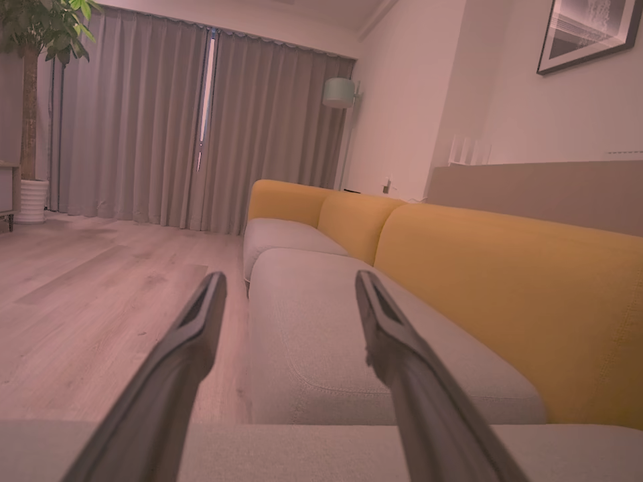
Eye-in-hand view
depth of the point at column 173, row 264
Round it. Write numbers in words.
Two hundred thirteen centimetres.

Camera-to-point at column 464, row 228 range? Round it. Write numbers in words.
One hundred thirteen centimetres.

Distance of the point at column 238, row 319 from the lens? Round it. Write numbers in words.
One hundred forty-nine centimetres.

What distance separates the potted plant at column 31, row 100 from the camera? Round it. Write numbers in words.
Two hundred thirty-two centimetres.

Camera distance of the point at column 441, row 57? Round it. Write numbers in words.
One hundred ninety-six centimetres.

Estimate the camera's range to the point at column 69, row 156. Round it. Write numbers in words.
Three hundred three centimetres.

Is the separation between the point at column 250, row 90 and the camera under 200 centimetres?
No.

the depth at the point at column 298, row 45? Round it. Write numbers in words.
Three hundred thirty-eight centimetres.

